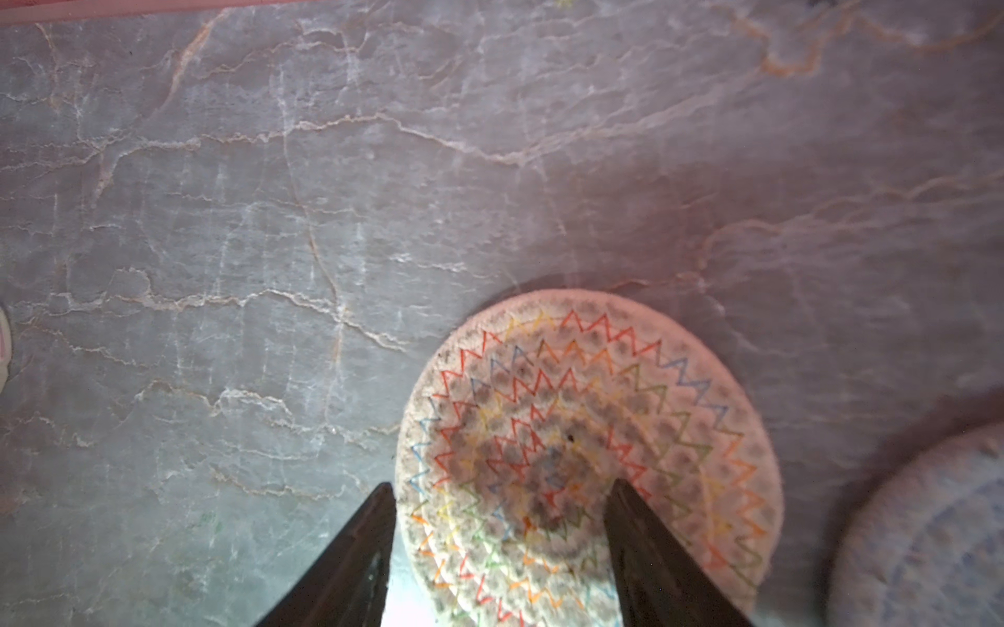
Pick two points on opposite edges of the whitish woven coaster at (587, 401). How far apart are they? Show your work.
Actual size ≈ 10.6 cm
Edges: (396, 458), (776, 458)
Size in the image = 776 - 396 = 380 px
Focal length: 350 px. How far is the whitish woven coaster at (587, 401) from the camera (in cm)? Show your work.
Depth = focal length × actual size / size in the image = 350 × 10.6 / 380 = 9.8 cm
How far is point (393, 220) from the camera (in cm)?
13.2
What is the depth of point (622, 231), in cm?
10.8
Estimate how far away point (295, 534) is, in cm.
12.9
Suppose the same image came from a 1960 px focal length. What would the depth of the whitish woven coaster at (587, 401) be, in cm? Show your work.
Depth = focal length × actual size / size in the image = 1960 × 10.6 / 380 = 54.7 cm
